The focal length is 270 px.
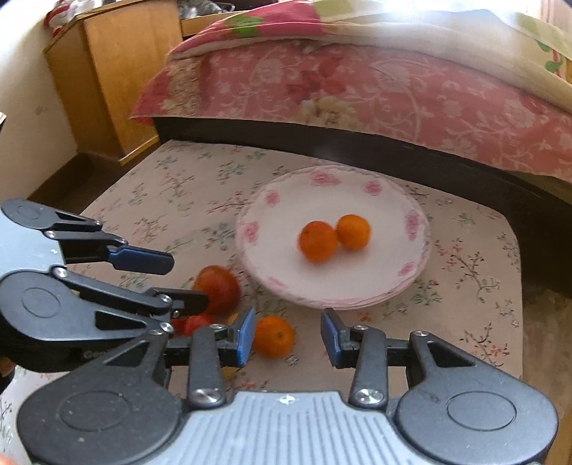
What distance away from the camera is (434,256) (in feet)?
0.834

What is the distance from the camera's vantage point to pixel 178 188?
1.229 ft

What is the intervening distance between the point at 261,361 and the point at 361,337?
133 mm

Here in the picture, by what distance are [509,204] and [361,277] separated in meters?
0.239

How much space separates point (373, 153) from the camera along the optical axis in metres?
0.338

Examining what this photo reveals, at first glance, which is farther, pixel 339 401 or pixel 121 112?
pixel 121 112

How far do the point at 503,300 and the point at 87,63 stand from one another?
103.8 cm

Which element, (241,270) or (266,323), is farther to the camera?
(241,270)

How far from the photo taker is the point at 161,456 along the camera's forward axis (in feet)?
0.112

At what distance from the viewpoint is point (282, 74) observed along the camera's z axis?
0.338 metres

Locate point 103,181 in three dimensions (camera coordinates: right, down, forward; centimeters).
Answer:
(-75.3, -22.3, 95.6)

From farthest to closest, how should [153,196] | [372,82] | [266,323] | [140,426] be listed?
[153,196], [372,82], [266,323], [140,426]

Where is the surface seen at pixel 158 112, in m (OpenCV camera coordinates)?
(-0.230, -0.221, 0.434)

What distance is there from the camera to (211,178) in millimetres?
383

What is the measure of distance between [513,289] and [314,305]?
21.4 centimetres

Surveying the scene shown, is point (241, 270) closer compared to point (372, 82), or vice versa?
point (241, 270)

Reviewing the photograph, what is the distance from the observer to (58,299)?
0.283ft

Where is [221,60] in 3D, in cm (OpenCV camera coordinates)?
(-10.3, -27.7, 37.4)

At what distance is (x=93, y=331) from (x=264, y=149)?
372 millimetres

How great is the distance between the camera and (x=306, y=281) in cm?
24.1

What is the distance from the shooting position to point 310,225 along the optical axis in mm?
248

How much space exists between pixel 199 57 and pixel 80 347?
464mm

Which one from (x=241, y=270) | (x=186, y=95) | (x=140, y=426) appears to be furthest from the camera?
(x=186, y=95)
